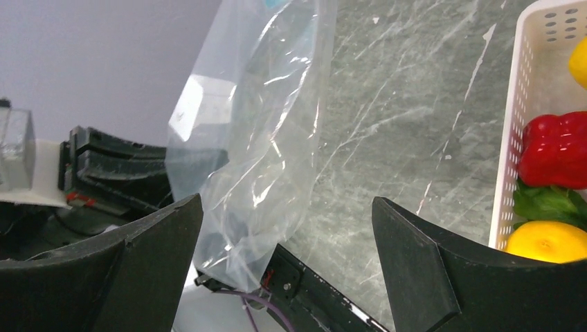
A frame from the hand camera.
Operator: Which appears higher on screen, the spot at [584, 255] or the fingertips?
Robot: the fingertips
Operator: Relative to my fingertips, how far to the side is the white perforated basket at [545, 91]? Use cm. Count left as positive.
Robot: -28.2
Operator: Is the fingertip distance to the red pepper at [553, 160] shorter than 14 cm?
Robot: no
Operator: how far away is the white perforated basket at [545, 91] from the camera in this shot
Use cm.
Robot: 33.4
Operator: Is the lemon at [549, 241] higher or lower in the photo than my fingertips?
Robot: lower
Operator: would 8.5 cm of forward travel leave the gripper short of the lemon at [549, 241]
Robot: no
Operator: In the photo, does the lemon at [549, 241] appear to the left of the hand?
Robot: no
